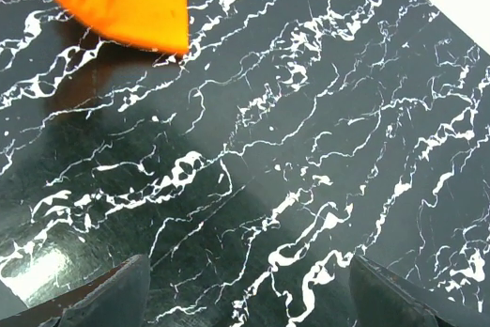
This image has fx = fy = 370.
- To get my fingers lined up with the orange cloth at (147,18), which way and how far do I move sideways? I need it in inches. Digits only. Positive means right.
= -4.2
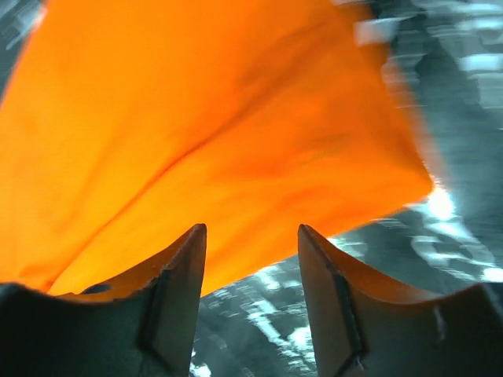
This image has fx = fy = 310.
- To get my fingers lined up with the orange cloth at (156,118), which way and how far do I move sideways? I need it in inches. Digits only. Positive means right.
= -2.4
